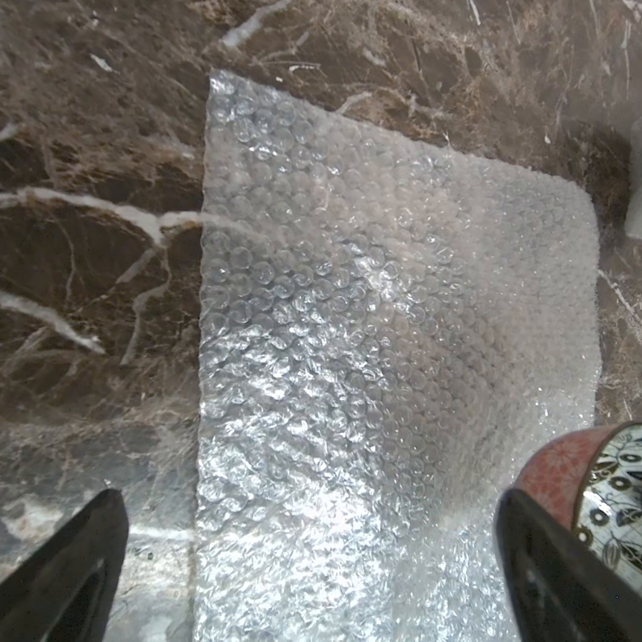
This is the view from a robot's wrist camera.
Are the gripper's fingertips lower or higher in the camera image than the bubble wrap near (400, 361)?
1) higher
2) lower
2
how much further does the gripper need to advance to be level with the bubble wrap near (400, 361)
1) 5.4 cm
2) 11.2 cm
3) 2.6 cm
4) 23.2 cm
2
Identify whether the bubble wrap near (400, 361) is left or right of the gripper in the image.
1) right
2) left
1
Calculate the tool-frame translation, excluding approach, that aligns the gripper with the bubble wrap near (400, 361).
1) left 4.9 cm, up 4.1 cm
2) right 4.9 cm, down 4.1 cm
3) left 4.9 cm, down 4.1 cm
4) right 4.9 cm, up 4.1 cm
2
